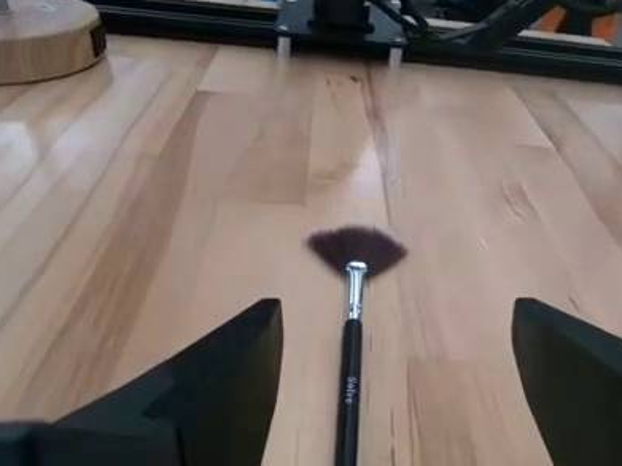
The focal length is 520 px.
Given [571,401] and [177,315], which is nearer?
[571,401]

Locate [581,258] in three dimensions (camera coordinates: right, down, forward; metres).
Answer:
(0.147, 0.014, 0.267)

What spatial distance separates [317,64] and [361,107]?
94 millimetres

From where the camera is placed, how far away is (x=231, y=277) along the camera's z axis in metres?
0.240

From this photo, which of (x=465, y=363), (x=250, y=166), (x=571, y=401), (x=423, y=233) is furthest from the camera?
(x=250, y=166)

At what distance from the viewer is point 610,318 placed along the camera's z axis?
231mm

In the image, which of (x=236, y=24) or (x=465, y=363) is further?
(x=236, y=24)

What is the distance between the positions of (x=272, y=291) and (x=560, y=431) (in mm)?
162

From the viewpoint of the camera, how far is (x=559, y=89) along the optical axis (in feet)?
1.572

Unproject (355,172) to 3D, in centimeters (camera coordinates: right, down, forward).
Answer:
(2.9, -3.8, 32.3)

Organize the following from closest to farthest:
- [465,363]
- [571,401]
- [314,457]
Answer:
[571,401] → [314,457] → [465,363]

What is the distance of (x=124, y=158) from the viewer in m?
0.318

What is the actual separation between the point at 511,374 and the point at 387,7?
1.359ft

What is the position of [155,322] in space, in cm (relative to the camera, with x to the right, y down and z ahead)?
(-6.3, 3.6, 21.5)

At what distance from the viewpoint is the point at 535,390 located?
0.300 feet

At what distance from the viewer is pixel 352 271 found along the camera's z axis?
246mm

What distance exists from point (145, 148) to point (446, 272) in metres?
0.199

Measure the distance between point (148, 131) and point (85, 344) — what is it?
0.595 feet

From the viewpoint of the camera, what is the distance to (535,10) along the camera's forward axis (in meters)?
0.482

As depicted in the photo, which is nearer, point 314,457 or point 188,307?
point 314,457

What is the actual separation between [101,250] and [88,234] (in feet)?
0.050

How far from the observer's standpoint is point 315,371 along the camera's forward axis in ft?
0.655

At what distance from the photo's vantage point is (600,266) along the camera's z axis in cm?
26.3
